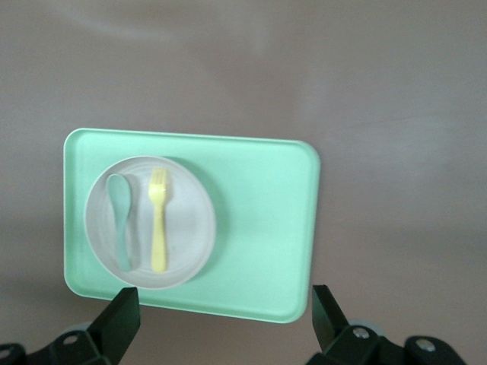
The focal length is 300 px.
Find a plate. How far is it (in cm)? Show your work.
Location: (188, 211)
Edges: (150, 156), (150, 288)
Span in pixels = 288 - 156 = 132 px
Real span ≈ 20.2 cm
Depth = focal length × real span / span in pixels = 300 × 20.2 / 132 = 45.9 cm
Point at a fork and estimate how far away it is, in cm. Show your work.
Location: (157, 176)
Edges: (157, 167), (157, 271)
Span in pixels = 271 - 167 = 104 px
Real span ≈ 15.9 cm
Depth = focal length × real span / span in pixels = 300 × 15.9 / 104 = 45.9 cm
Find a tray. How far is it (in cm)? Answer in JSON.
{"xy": [259, 182], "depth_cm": 42.0}
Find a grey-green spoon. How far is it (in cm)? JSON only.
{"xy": [117, 185], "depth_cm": 44.2}
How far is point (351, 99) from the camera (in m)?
0.394
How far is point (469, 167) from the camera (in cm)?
38.6
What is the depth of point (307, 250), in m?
0.422
